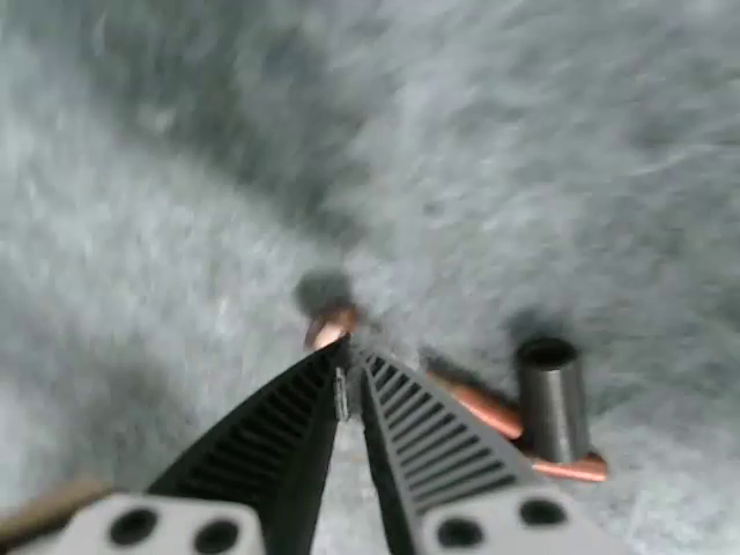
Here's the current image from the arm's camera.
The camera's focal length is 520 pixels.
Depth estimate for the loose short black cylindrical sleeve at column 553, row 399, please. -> Depth: 15.3 centimetres.
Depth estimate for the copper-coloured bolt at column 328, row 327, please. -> Depth: 15.3 centimetres.
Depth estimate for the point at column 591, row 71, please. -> Depth: 13.5 centimetres.
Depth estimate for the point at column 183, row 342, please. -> Depth: 15.8 centimetres.
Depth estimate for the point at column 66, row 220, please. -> Depth: 14.4 centimetres.
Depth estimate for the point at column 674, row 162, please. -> Depth: 14.3 centimetres.
